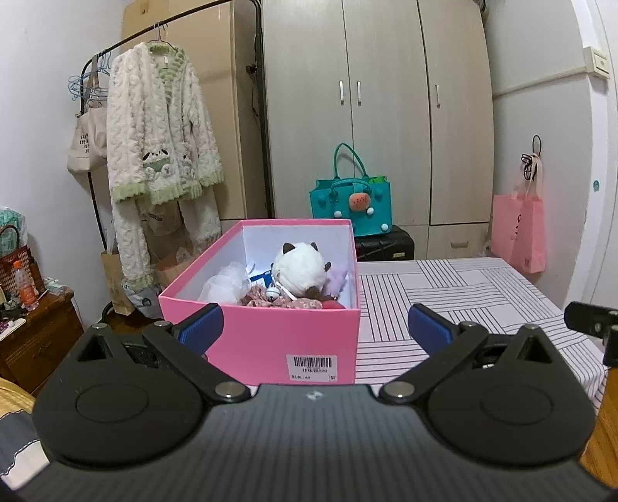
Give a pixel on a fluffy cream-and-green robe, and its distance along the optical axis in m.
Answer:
(158, 128), 0.883 m

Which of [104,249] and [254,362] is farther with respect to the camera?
[104,249]

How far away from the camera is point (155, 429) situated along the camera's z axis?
1.66 inches

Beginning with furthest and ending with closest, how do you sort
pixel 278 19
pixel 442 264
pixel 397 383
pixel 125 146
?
pixel 278 19
pixel 125 146
pixel 442 264
pixel 397 383

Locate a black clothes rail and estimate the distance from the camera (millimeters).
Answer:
(259,71), 1123 millimeters

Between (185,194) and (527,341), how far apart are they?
1.195 metres

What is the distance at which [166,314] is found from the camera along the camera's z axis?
0.868ft

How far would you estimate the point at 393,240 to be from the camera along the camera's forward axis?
1.071 metres

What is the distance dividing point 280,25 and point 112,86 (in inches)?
28.63

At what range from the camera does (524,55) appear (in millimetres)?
739

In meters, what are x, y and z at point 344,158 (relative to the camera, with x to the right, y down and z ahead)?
(0.136, -0.334, 1.170)

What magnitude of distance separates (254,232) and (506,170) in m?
1.172

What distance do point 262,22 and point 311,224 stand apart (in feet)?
3.432

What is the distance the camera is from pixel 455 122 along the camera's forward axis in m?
1.100

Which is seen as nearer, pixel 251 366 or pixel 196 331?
pixel 196 331

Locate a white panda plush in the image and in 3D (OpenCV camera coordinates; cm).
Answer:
(299, 270), at (-1.7, 4.2, 38.1)

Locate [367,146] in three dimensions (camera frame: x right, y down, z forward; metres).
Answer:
(0.234, -0.384, 1.154)

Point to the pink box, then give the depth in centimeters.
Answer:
[270,340], 25.8 centimeters

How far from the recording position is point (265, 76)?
3.494ft

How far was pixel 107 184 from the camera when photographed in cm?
124.8

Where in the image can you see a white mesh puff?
(226, 284)

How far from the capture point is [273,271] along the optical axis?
0.404 metres
